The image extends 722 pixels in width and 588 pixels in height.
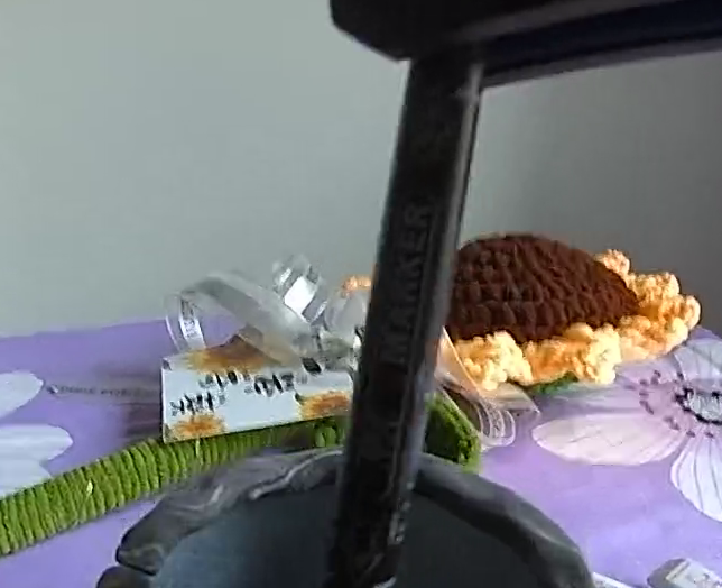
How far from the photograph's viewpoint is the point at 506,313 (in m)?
0.349

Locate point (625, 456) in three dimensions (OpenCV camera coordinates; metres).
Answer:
(0.139, 0.081, 0.334)

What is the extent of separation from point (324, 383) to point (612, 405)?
0.182 m

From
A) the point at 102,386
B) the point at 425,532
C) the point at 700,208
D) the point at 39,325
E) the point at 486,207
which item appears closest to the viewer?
the point at 425,532

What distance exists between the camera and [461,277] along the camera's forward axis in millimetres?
380

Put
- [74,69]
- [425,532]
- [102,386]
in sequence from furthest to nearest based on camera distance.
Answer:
[74,69]
[102,386]
[425,532]

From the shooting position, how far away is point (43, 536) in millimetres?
247

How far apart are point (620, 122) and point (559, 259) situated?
1.634 ft

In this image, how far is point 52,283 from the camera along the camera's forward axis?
25.95 inches

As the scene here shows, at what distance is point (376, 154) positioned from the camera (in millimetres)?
720

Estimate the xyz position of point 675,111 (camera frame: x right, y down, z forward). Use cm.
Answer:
(39.9, -25.0, 80.4)

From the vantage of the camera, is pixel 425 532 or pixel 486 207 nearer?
pixel 425 532

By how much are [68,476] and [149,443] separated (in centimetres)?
3.8

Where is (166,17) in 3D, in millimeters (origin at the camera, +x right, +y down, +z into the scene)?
(-185, -276, 617)

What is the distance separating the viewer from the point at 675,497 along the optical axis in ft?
0.972

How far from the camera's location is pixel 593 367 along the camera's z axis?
309mm

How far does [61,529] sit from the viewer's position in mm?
251

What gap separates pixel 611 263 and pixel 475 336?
0.157m

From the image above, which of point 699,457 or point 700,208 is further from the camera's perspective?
point 700,208

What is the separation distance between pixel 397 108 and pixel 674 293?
0.391m

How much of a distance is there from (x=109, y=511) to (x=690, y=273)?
85.2cm

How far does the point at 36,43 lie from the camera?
58.5cm

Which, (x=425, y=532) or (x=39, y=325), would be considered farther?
(x=39, y=325)
